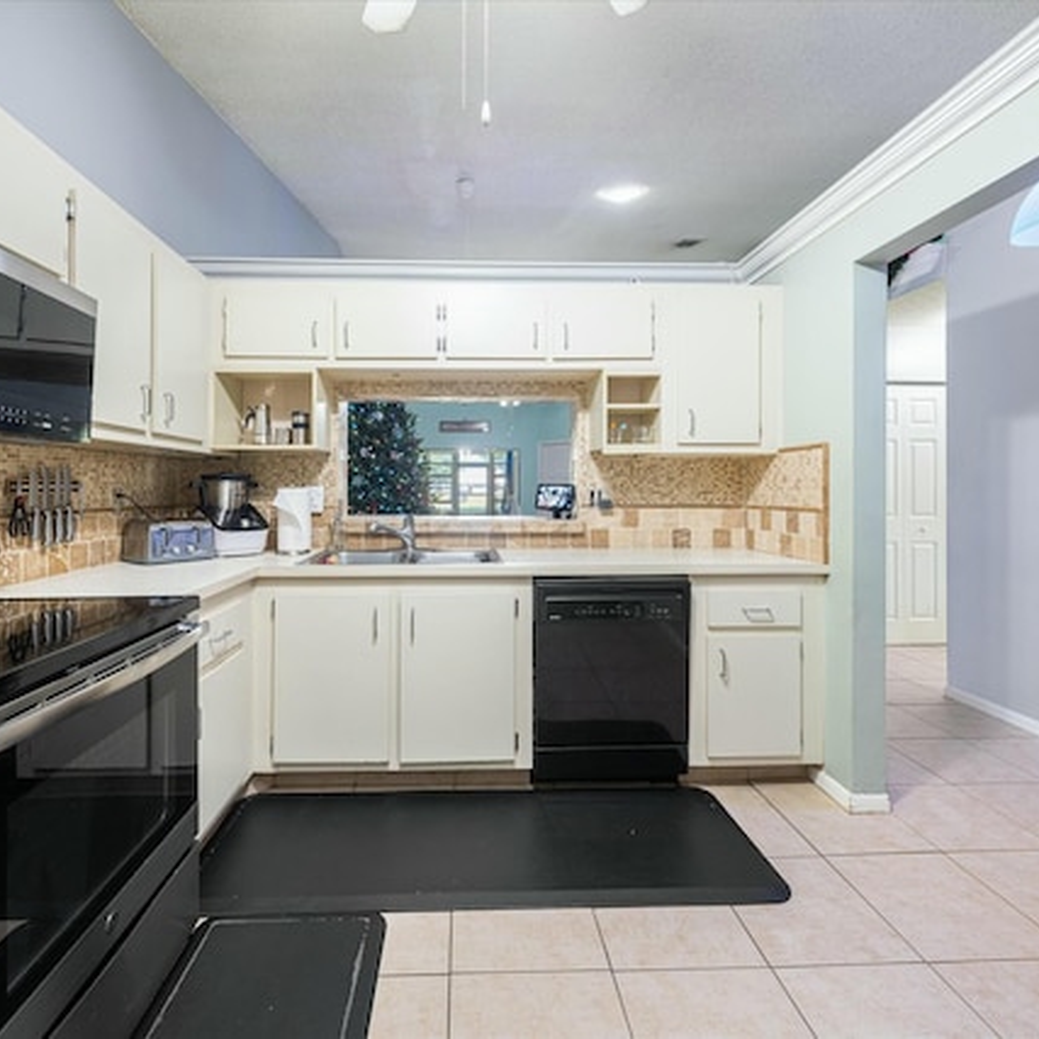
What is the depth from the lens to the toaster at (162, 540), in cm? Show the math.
Edge pixels: (121, 541), (215, 543)
Real span across the line of sight ≈ 35.2 cm
Span in the image = √((215 - 121)² + (543 - 541)²) = 94 px
Focal length ≈ 670 px
Depth = focal length · real span / span in the image = 670 · 35.2 / 94 = 250.9 cm
